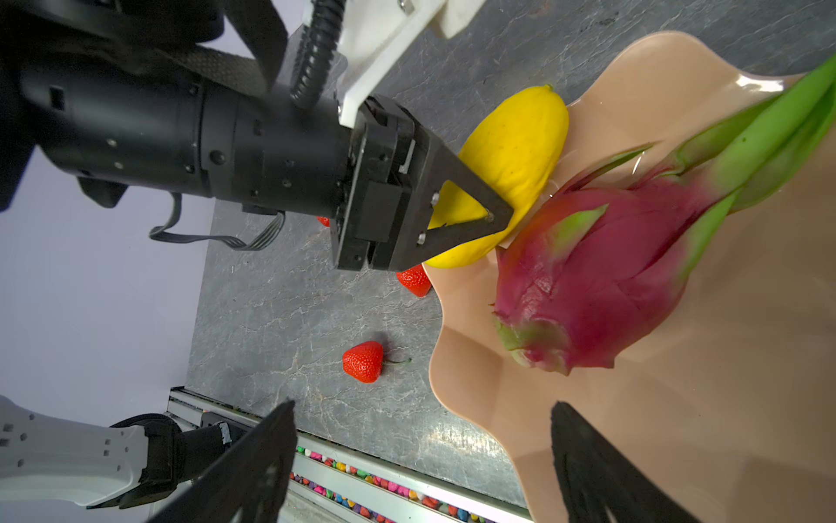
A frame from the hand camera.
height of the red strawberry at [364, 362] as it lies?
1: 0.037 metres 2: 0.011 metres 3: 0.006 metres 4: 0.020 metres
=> 1
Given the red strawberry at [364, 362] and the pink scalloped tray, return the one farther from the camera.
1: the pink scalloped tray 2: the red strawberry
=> 2
